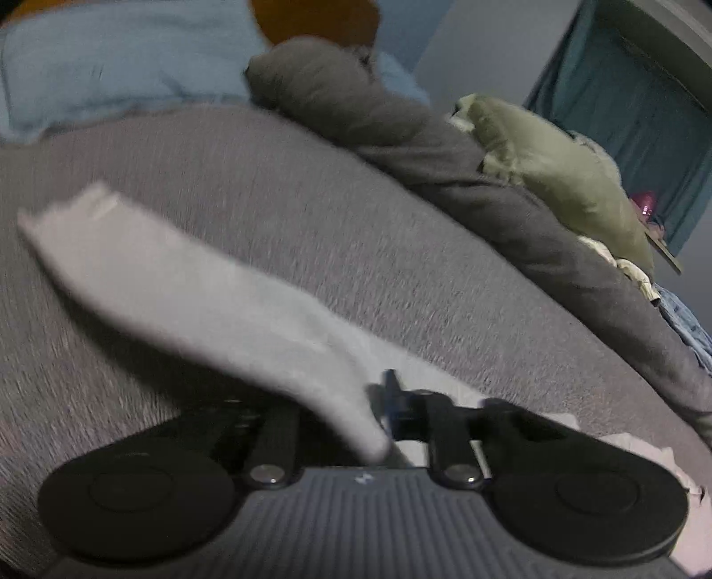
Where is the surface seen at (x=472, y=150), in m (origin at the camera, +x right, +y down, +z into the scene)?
(0.222, -0.308, 0.598)

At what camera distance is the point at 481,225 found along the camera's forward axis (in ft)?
1.908

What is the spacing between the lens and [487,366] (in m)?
0.281

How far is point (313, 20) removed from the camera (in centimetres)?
89.2

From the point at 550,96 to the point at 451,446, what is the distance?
2.518 m

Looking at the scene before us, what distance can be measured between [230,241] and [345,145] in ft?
1.661

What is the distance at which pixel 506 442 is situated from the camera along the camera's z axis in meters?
0.070

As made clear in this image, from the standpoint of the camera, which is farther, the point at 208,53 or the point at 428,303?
the point at 208,53

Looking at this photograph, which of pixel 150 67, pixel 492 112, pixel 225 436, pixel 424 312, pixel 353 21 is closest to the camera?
pixel 225 436

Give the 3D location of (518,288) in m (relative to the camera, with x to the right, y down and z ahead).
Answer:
(0.246, -0.021, 0.486)

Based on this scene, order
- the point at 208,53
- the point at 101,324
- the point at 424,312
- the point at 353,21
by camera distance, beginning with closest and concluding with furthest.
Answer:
the point at 101,324 < the point at 424,312 < the point at 208,53 < the point at 353,21

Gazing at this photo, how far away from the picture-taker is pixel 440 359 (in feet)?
0.847

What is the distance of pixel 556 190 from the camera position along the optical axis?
0.606 m

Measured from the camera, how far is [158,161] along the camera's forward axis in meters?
0.290

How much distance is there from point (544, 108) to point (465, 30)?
2.538ft

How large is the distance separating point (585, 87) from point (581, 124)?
0.307 metres

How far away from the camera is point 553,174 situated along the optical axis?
0.588 meters

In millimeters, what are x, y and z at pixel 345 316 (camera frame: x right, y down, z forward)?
(-13, 11, 246)

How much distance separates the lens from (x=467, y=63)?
72.15 inches

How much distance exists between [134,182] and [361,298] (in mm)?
245

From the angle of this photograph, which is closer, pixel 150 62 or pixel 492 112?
pixel 150 62

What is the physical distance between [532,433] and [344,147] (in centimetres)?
69.6

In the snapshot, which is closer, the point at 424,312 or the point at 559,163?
the point at 424,312
